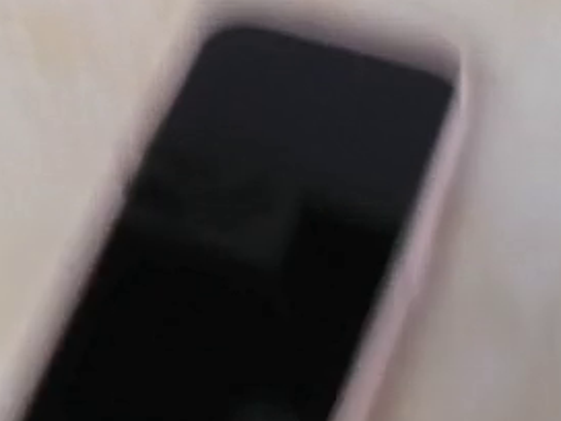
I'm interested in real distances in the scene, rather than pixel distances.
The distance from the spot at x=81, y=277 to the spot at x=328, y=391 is 6.3 cm.
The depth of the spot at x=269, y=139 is 25.0 cm.
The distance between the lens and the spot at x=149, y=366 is 22.9 cm.
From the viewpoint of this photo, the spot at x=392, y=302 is 23.1 cm away.
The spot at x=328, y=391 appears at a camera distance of 22.4 cm.
